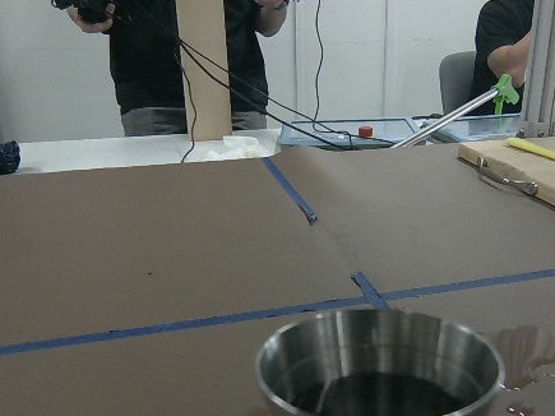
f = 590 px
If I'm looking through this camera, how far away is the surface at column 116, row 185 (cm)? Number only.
66.4
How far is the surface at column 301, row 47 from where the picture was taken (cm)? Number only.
263.6
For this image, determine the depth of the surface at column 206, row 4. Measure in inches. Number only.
50.0
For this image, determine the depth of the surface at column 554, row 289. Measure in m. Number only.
0.393
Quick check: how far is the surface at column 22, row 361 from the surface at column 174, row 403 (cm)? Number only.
10.1
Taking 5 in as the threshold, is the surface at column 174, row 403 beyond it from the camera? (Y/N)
Y
